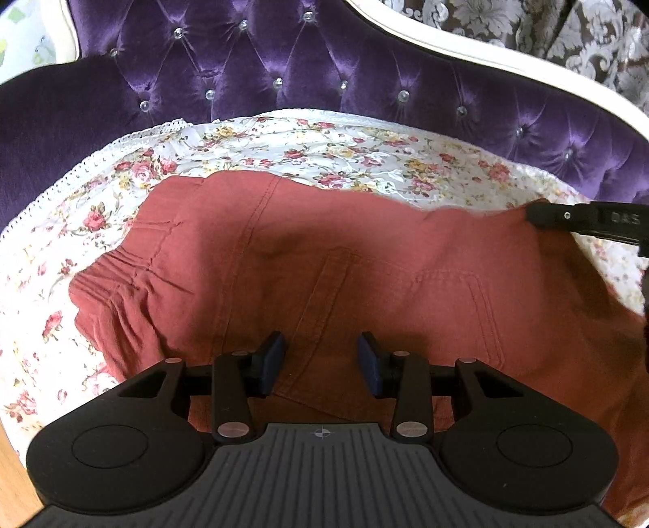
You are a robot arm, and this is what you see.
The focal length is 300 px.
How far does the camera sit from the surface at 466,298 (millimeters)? I'd estimate 155 millimeters.
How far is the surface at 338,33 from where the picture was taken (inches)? About 13.5 inches.
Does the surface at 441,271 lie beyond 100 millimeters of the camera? Yes.
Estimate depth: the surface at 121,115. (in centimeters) The depth is 32.6 centimeters.
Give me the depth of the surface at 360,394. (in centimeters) Estimated at 12.8 centimeters.
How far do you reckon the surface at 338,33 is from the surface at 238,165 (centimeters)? Around 27.5 centimeters, point to point.
